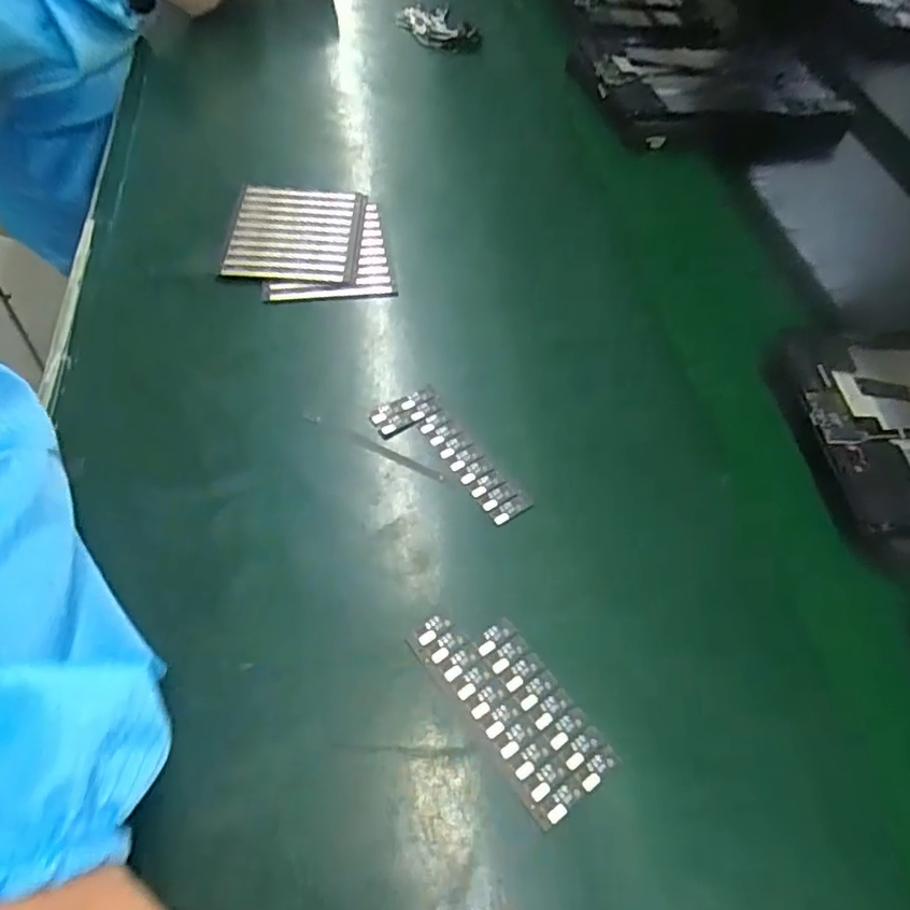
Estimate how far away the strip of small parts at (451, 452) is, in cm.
36.5
